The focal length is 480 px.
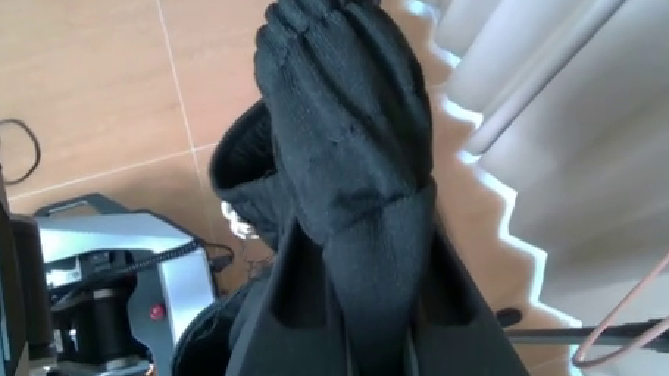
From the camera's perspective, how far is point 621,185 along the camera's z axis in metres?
0.92

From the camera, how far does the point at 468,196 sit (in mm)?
1338

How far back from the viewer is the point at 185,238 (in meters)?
1.04

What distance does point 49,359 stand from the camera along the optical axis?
49.4 cm

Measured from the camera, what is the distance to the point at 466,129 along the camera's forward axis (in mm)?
1382

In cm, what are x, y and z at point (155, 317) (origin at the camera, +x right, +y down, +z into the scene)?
(-37.8, 27.5, 98.3)

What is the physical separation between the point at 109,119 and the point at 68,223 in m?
0.45

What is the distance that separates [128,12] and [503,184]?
4.072ft

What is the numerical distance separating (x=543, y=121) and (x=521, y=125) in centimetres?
7.4

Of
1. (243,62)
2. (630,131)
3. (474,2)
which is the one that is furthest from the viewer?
(243,62)

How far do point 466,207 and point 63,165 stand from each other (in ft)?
3.78

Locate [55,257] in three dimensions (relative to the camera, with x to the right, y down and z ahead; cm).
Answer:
(-60.5, 15.1, 100.1)

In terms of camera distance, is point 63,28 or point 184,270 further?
point 63,28

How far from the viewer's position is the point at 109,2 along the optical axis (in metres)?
1.47

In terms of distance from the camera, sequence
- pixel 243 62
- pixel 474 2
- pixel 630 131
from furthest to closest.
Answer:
pixel 243 62 > pixel 474 2 > pixel 630 131

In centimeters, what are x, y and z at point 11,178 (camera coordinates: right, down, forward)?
(-91.9, -2.7, 131.2)

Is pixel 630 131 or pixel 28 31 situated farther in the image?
pixel 28 31

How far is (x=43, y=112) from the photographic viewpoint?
4.495 ft

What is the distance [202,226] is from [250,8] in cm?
69.5

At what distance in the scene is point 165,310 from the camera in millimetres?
988

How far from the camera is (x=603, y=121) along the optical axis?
92.7 cm

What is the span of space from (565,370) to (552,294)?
0.21 metres
